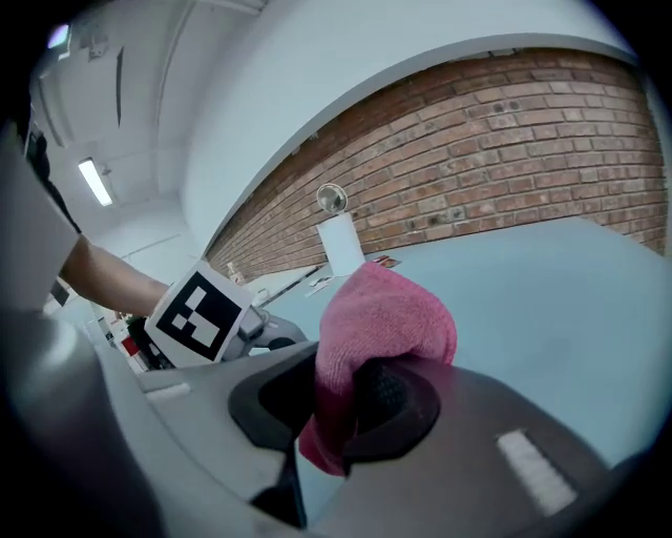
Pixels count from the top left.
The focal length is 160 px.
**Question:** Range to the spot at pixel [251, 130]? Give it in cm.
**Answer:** approx. 72.4 centimetres

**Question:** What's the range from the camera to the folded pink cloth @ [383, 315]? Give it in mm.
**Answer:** approx. 78 millimetres

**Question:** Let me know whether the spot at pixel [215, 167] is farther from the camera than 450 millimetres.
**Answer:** yes

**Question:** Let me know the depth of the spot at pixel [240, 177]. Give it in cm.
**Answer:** approx. 93.5 centimetres

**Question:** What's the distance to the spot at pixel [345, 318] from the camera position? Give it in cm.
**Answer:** approx. 8.7 centimetres

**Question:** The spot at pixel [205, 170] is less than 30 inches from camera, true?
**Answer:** no

